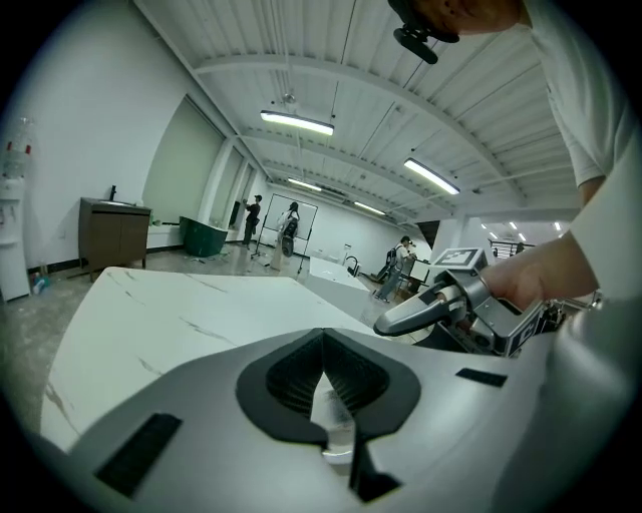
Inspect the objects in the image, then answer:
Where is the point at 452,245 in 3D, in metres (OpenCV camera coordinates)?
(3.360, -0.261, 3.144)

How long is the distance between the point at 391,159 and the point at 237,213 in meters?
4.747

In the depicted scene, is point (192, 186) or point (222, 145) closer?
point (192, 186)

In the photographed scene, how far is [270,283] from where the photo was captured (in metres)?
0.614

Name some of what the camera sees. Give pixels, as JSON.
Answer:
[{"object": "cabinet", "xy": [112, 231]}]

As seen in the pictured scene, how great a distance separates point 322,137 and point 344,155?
64.8cm

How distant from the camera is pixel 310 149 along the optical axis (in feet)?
9.844

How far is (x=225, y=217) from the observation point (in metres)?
4.020

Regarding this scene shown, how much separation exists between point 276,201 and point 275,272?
1.916 metres

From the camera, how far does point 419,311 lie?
0.165 m

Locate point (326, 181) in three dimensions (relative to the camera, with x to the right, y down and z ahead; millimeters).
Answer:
(174, -2342, 4472)

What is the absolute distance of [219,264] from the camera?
2.616 meters

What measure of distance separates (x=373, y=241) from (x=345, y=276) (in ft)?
9.650

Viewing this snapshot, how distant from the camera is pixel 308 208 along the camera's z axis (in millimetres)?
3878

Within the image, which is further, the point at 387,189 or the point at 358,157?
the point at 387,189

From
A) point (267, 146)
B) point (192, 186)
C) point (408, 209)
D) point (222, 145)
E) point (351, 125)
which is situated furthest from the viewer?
point (408, 209)

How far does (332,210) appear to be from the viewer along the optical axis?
4630 millimetres

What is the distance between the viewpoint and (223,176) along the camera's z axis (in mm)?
3355
